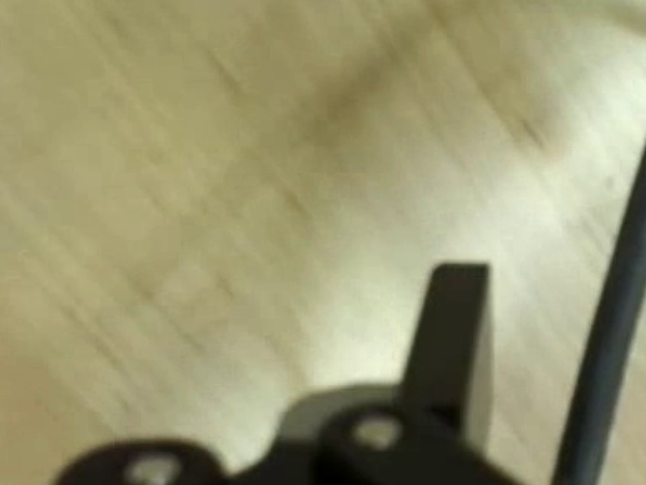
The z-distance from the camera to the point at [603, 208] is 0.226 m.
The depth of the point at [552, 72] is 0.218 m.
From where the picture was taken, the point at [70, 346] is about 0.211 m away.
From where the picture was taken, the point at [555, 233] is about 0.225 m away.
